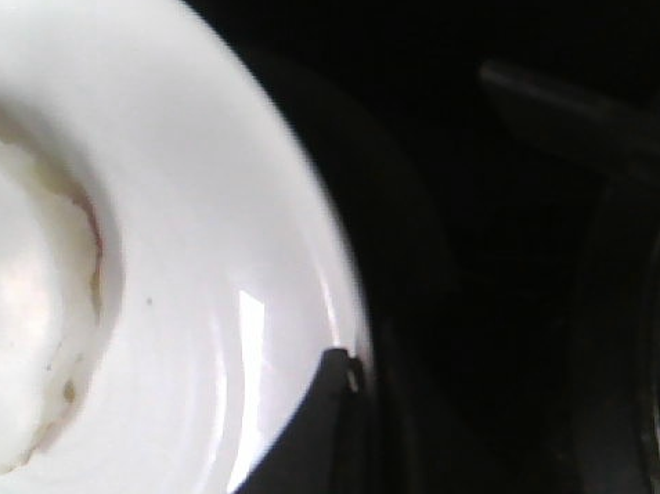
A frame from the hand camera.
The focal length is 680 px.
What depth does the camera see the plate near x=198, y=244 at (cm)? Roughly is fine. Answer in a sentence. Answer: I'd estimate 14 centimeters.
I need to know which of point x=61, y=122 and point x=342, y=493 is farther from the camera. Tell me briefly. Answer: point x=61, y=122
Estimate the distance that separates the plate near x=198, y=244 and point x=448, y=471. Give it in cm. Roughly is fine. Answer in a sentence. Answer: They're about 8 centimeters apart.
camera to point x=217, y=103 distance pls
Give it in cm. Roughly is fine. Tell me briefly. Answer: Around 13 centimeters.
